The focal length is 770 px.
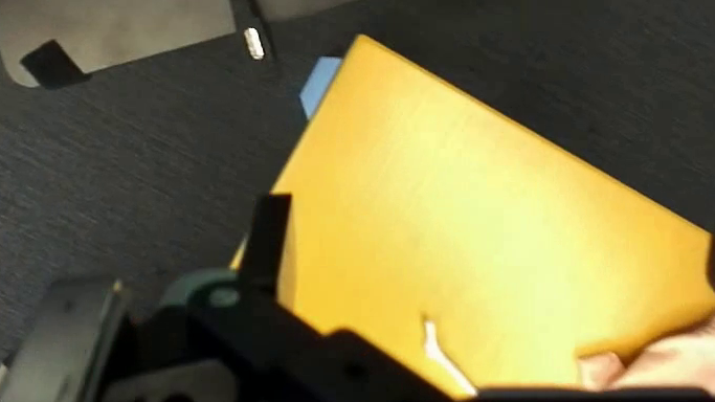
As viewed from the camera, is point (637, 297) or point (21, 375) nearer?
point (21, 375)

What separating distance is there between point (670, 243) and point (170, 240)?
87.6cm

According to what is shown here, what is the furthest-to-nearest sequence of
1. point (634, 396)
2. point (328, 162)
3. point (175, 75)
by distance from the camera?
1. point (175, 75)
2. point (328, 162)
3. point (634, 396)

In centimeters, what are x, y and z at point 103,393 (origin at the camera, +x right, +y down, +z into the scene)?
(-3.2, 2.4, 10.0)

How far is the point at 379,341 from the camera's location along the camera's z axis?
0.567 meters

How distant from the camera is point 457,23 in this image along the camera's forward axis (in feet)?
4.030

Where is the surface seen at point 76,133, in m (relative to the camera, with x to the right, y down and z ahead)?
(-0.440, -0.107, 1.209)

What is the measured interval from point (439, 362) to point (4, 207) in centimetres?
90.1

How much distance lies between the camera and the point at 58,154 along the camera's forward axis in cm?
121.3

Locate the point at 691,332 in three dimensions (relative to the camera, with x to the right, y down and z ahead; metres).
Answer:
(0.248, 0.097, 0.576)

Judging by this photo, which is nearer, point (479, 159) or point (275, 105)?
point (479, 159)

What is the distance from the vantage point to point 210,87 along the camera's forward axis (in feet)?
3.984

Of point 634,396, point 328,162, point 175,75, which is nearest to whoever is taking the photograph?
point 634,396

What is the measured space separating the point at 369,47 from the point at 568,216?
0.616 ft

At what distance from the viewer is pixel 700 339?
556 millimetres

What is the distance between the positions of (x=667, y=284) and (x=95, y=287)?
0.529 metres

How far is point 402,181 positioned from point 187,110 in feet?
2.464

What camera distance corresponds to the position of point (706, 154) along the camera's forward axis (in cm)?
128.9

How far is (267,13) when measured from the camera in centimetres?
50.7

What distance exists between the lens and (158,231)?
1251 mm

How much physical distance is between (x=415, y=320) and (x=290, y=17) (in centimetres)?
23.4

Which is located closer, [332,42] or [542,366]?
[542,366]

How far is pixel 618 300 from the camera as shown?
57.1 centimetres
